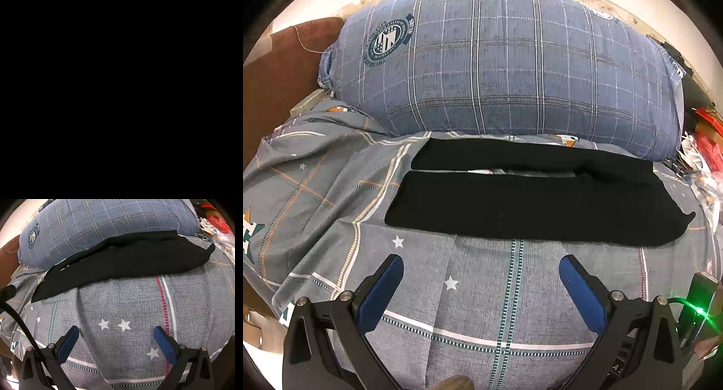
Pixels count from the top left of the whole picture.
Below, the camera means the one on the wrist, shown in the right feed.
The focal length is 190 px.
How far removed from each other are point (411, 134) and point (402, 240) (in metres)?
0.323

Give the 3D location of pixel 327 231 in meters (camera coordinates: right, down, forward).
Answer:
(-0.259, 0.051, 0.227)

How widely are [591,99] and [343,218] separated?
24.50 inches

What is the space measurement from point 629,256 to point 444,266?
0.911ft

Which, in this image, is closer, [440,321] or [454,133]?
[440,321]

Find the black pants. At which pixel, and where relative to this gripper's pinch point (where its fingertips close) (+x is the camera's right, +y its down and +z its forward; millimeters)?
(528,207), offset (66, -27, 126)

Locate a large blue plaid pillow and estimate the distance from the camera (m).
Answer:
[507,69], 0.356 m

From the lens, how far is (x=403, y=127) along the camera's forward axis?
44.3 cm

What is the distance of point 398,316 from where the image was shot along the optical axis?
17.2 cm

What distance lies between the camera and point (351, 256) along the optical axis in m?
0.215

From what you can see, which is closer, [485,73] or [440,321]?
[440,321]

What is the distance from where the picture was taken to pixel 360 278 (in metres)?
0.195

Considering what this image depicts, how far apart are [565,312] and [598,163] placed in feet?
0.879

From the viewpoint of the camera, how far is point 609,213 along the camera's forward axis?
24.2 cm

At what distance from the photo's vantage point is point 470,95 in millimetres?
394

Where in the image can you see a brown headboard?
[276, 75]

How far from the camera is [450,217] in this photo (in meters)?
0.250

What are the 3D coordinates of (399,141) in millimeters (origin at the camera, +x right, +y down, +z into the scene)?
(-205, -150, 414)

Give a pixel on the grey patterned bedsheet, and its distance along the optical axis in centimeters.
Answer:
(477,300), 19.0 centimeters

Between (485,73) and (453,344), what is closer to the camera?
(453,344)

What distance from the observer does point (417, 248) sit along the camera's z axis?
228mm
